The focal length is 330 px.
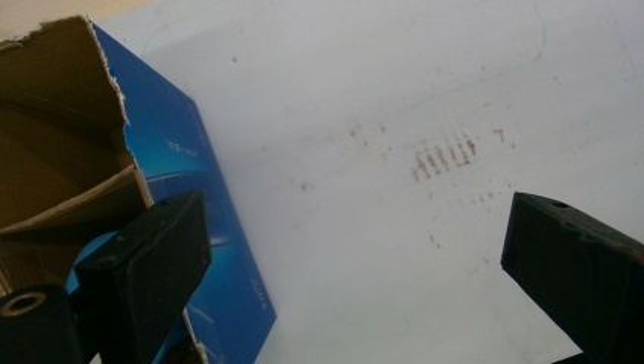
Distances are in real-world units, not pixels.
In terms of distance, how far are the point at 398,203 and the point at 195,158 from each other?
0.205 m

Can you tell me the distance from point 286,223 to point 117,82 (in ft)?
0.662

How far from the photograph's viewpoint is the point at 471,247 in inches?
13.49

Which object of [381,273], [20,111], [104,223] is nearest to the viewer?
[20,111]

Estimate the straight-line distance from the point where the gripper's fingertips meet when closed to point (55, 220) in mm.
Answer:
205

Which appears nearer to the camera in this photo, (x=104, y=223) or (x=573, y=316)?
(x=573, y=316)

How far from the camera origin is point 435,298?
342 mm

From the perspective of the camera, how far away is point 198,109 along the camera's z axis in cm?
35.3

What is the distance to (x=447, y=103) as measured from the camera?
348 millimetres

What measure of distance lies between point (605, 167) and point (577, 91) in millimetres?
85

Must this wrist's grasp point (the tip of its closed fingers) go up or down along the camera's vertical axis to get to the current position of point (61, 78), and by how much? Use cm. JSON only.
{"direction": "up", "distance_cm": 8.1}

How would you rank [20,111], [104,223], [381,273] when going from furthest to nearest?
[381,273] → [104,223] → [20,111]

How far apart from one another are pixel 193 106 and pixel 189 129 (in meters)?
0.055

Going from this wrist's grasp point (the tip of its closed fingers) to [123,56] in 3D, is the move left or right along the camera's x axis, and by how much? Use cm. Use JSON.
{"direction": "left", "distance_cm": 14.3}

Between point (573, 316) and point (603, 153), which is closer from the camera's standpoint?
point (573, 316)

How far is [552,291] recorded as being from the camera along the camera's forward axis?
0.079 m

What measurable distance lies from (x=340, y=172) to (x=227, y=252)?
0.141 meters

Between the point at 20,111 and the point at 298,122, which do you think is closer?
the point at 20,111

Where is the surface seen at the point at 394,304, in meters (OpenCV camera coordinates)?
(0.076, 0.128, 0.342)

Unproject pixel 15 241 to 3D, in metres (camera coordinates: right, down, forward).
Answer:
(-0.188, 0.037, 0.201)

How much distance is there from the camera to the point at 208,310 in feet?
0.679

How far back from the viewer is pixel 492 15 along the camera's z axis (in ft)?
1.152

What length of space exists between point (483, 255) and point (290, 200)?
210mm

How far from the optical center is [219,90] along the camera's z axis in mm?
353

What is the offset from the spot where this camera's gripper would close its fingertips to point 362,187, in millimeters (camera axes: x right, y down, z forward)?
(33, -1, 234)

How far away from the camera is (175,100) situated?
0.292 metres

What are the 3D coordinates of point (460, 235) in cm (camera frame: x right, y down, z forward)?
(14.7, 5.7, 34.3)
